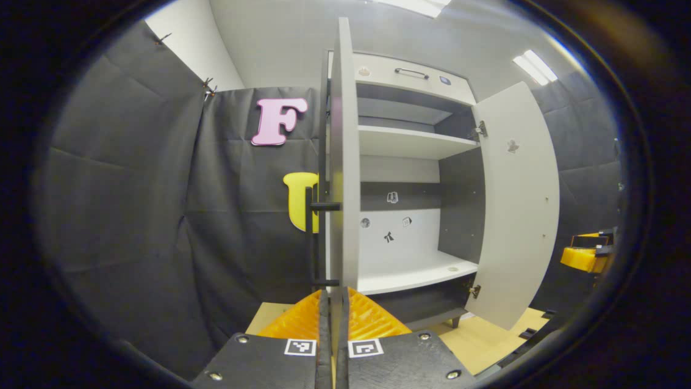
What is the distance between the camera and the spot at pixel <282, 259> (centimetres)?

It's about 66.7 cm away.

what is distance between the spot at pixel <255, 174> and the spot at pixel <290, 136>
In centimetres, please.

The distance is about 20.6 cm.

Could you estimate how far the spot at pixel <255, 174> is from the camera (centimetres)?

About 65.2 cm.

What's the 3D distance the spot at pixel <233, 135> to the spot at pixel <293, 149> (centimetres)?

Straight line: 26.8 cm.

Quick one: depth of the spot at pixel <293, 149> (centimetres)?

67.8 cm or so.

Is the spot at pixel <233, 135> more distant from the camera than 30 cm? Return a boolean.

true

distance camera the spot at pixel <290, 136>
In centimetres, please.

67.4 cm.

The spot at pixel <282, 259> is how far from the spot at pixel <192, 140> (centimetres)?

My estimate is 71.9 cm.

